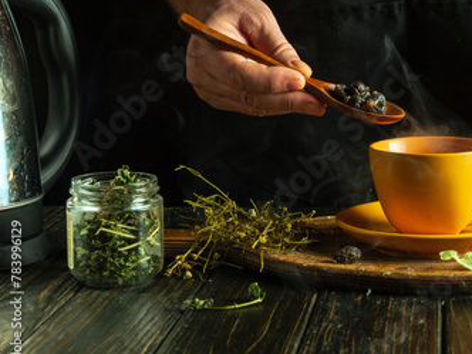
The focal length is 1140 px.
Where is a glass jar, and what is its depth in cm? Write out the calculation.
Pixel: (114, 228)
Edge pixels: (114, 286), (118, 169)
Apparent size = sqrt((118 - 114)**2 + (286 - 169)**2) = 117 px
Real size ~ 8.9 cm
Distance = focal length * real size / apparent size = 1140 * 8.9 / 117 = 86.7 cm
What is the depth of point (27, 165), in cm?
95.5
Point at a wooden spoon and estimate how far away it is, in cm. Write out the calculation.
Pixel: (309, 87)
Edge pixels: (178, 19), (397, 121)
Apparent size = sqrt((397 - 178)**2 + (121 - 19)**2) = 242 px
Real size ~ 21.2 cm
Distance = focal length * real size / apparent size = 1140 * 21.2 / 242 = 99.9 cm
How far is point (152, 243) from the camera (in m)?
0.882
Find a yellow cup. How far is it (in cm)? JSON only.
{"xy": [437, 182], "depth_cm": 90.1}
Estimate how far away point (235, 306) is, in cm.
82.9
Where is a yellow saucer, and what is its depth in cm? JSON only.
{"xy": [425, 245], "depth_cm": 89.0}
